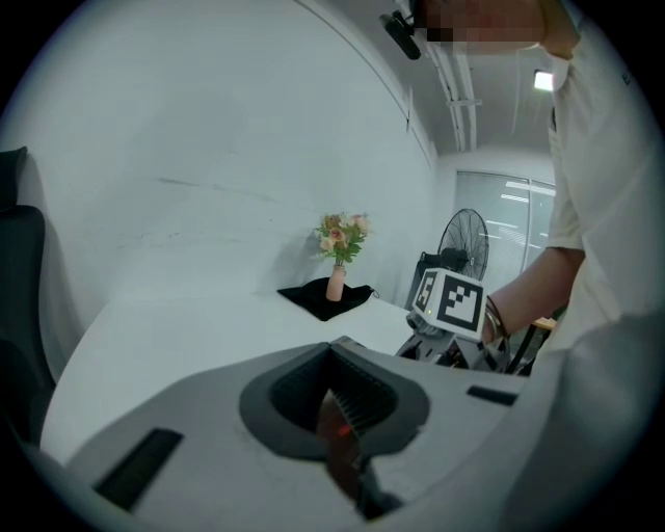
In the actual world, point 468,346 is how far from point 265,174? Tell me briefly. The distance of point 468,346 from point 265,174 is about 58.0 cm.
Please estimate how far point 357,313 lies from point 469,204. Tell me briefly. A straight line from point 357,313 to point 469,204 would be 242.1 cm long.
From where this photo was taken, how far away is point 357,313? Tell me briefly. The estimated depth of point 357,313 from the camera is 50.1 cm.
